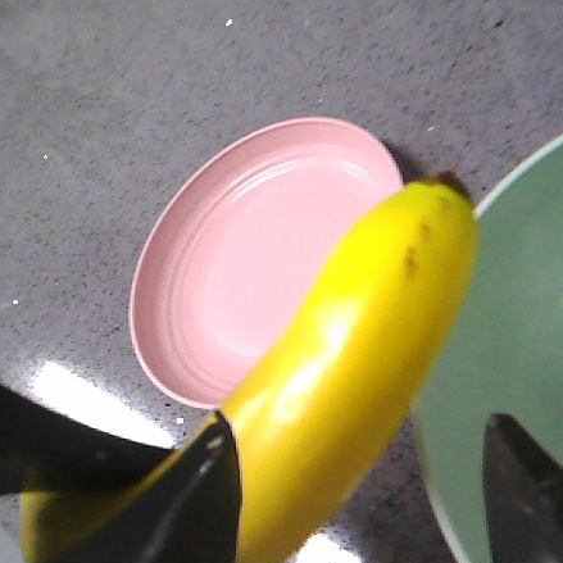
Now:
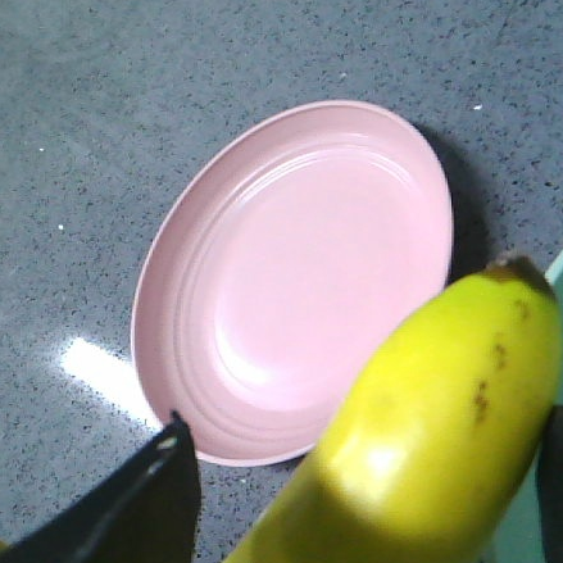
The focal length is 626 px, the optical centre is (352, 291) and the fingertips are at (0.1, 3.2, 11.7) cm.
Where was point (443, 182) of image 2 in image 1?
[399, 182]
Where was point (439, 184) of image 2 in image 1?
[396, 183]
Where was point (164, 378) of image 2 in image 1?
[159, 348]
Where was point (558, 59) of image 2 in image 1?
[494, 93]
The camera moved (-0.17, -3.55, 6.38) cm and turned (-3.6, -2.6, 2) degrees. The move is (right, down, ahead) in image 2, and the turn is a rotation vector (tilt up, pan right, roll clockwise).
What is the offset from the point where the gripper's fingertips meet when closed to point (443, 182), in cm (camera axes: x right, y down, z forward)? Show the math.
Same point in image 1: (399, 182)
Lens distortion: small
Without the rotation = (399, 182) rotated by (3.6, 2.6, -2) degrees = (424, 138)
Disparity in y = 138 − 182 = -44 px
Pixels from centre = 138 − 291 = -153 px
Depth = (focal length × move down − pixels from centre × move ahead) / disparity = (626 × (-3.55) − (-153) × 6.38) / (-44) = (-2222.3 − (-976.14)) / (-44) = -1246.16 / (-44) = 28.3 cm
Right of the camera = (x − centre x) × depth / focal length = (443 − 352) × 28.3 / 626 = 4.1 cm
Down from the camera = (y − centre y) × depth / focal length = (182 − 291) × 28.3 / 626 = -4.9 cm
Offset = (right, down, depth) − fingertips = (4.1, -4.9, 28.3) − (0.1, 3.2, 11.7) = (4.0, -8.1, 16.6) cm
If I closed now, would that point be between the fingertips? no
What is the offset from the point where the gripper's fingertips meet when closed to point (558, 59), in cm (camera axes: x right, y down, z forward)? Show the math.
Same point in image 1: (494, 93)
Lens distortion: small
Without the rotation = (494, 93) rotated by (3.6, 2.6, -2) degrees = (520, 41)
Disparity in x = 520 − 558 = -38 px
Pixels from centre = 520 − 352 = 168 px
Depth = (focal length × move right − pixels from centre × move ahead) / disparity = (626 × (-0.17) − 168 × 6.38) / (-38) = (-106.42 − 1071.84) / (-38) = -1178.26 / (-38) = 31.0 cm
Right of the camera ≈ 10.1 cm
Down from the camera ≈ -11.4 cm
Offset = (right, down, depth) − fingertips = (10.1, -11.4, 31.0) − (0.1, 3.2, 11.7) = (10.0, -14.6, 19.3) cm
If I closed now, would that point be between the fingertips? no
